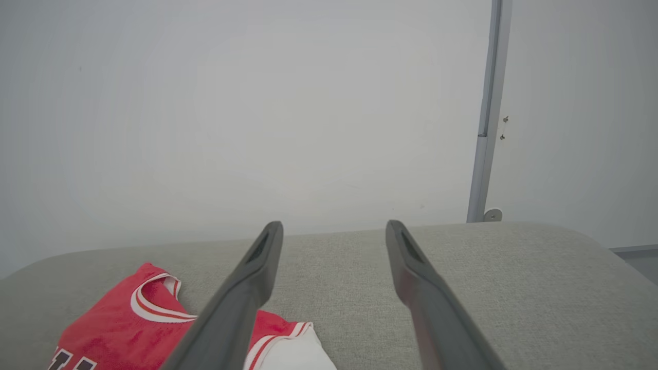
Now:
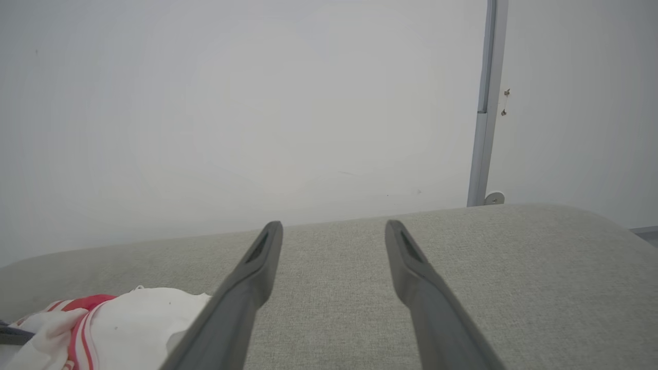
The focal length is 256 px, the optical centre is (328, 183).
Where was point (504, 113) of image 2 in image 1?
[502, 137]
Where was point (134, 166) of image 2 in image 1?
[164, 174]
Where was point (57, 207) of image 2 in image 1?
[88, 208]
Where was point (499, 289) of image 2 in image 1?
[488, 296]
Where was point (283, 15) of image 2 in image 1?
[307, 48]
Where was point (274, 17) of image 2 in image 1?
[299, 49]
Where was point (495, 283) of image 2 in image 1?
[485, 291]
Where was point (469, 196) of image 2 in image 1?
[468, 213]
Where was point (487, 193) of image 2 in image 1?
[486, 210]
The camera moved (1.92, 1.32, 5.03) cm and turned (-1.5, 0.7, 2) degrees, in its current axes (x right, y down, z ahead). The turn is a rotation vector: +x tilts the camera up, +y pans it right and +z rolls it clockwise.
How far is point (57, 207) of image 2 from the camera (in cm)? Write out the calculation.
In image 1: (88, 208)
Lens distortion: too large to triangulate
Depth ≈ 55.3 cm
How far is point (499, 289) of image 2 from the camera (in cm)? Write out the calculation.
In image 1: (488, 296)
Lens distortion: small
Without the rotation = (488, 296) rotated by (1.5, -0.7, -2) degrees = (486, 282)
Parallax in x = 486 − 499 = -13 px
Pixels from centre = 486 − 328 = 158 px
Depth = (focal length × move right − pixels from centre × move ahead) / parallax = (256 × 1.92 − 158 × 5.03) / (-13) = (491.52 − 794.74) / (-13) = -303.22 / (-13) = 23.3 cm
